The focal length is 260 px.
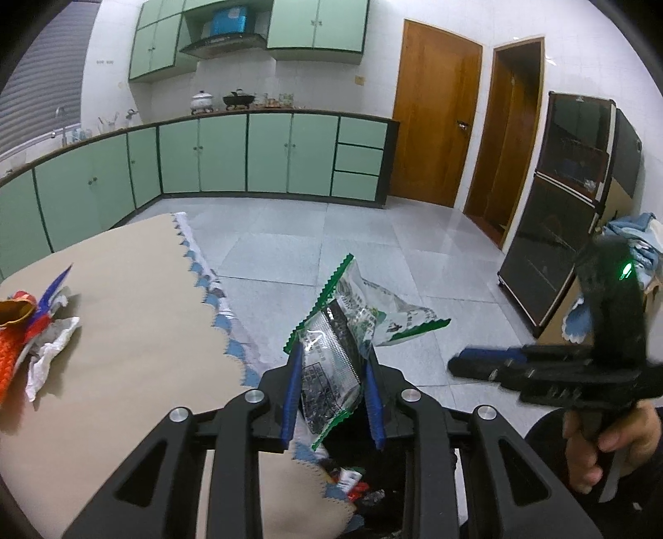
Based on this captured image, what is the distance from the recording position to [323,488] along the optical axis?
4.96 inches

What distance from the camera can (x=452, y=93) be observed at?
5.962 feet

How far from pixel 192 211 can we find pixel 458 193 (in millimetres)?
2635

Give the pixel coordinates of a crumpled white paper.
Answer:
(50,357)

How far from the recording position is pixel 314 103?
6.444ft

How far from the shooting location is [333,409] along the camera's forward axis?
9.7 centimetres

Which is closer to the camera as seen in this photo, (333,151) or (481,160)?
(333,151)

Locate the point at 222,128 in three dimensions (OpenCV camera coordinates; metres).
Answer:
(-0.893, -1.259, 1.666)

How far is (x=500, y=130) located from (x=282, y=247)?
2497 millimetres

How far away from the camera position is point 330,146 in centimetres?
177.9

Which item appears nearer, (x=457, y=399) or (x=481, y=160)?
(x=457, y=399)

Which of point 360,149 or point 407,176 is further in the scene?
point 407,176

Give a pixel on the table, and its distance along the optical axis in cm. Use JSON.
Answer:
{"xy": [137, 299], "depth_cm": 23.4}

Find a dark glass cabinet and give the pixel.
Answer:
(560, 216)

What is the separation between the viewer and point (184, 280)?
10.57 inches

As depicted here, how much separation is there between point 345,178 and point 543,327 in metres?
1.74

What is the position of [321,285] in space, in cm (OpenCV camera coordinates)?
(-4.4, 1.5, 113.8)

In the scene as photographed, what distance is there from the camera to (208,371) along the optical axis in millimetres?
182

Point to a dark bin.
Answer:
(375, 486)

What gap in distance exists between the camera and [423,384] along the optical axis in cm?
75.9

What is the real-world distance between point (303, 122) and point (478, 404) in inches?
80.22
